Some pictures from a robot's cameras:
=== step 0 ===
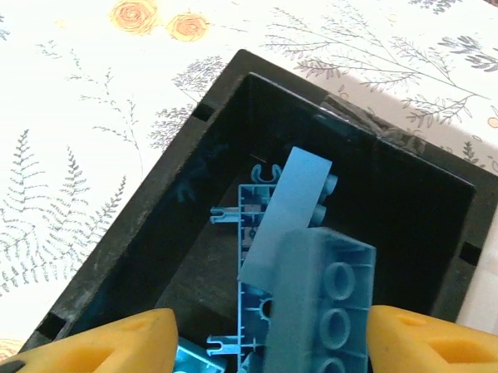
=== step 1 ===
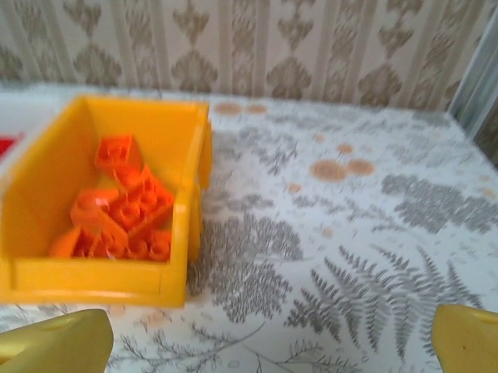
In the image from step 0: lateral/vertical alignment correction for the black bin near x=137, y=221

Left: 4.7 cm and up: 1.6 cm

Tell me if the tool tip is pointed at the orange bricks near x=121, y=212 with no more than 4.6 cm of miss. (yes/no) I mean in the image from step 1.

No

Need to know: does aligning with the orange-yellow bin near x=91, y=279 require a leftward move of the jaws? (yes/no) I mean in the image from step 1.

Yes

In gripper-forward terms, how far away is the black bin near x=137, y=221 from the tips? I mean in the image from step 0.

3.1 cm

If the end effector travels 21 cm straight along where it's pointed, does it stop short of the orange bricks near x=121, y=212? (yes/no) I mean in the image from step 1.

No

